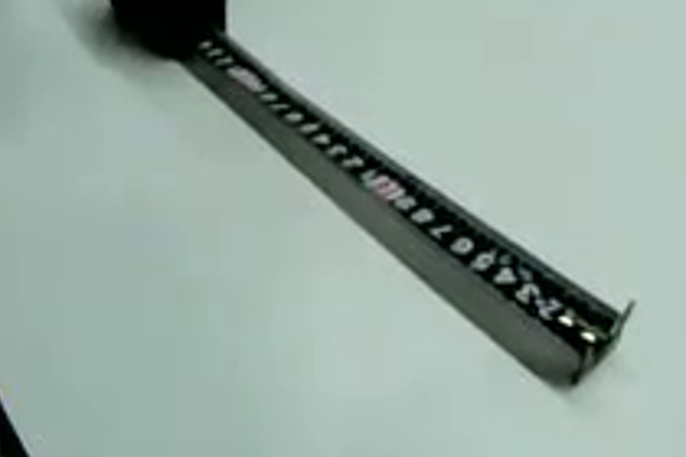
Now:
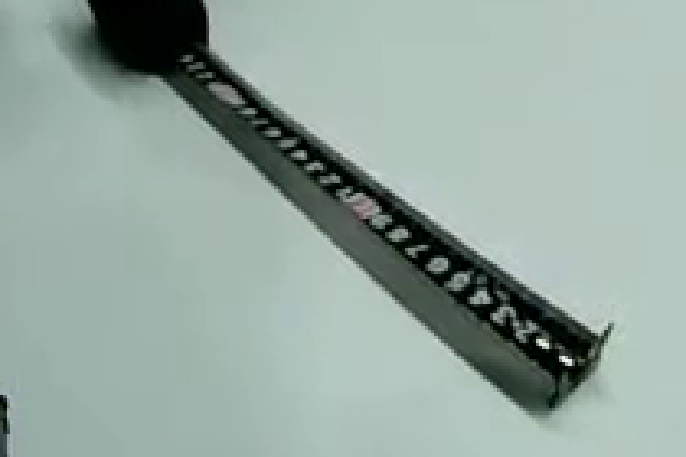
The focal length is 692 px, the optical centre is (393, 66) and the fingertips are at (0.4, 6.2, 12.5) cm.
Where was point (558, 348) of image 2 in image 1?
[582, 325]
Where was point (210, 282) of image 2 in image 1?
[234, 263]
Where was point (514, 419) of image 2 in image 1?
[537, 396]
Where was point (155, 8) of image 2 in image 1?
out of view
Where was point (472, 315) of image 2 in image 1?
[497, 293]
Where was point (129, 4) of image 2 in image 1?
out of view
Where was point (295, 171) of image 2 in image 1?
[317, 154]
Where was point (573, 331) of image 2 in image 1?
[595, 308]
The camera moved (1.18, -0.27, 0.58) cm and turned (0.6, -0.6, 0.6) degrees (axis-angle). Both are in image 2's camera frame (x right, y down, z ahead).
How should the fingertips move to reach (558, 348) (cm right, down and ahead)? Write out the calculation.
Match in image 1: (582, 325)
Lens distortion: noticeable, but triangulation still works here
With the camera's turn undone = (582, 325) rotated by (-0.6, 0.6, -0.6) degrees = (593, 332)
Shift in x = 593 - 558 = 35 px
Pixels from centre = 593 - 393 = 200 px
Depth = (focal length * move right - pixels from centre * move ahead) / shift = (692 * 1.18 - 200 * 0.58) / 35 = (816.56 - 116) / 35 = 700.56 / 35 = 20.0 cm
Right of the camera ≈ 5.2 cm
Down from the camera ≈ 8.9 cm
From the fingertips = (right, down, depth) - fingertips = (5.2, 8.9, 20.0) - (0.4, 6.2, 12.5) = (4.8, 2.7, 7.5) cm
Between the fingers? no
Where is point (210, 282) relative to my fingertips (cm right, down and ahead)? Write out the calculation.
Match in image 1: (234, 263)
Lens distortion: too large to triangulate
Depth ≈ 23.1 cm
Right of the camera ≈ -6.5 cm
Down from the camera ≈ 7.7 cm
From the fingertips = (right, down, depth) - fingertips = (-6.5, 7.7, 23.1) - (0.4, 6.2, 12.5) = (-6.9, 1.5, 10.6) cm
Between the fingers? no
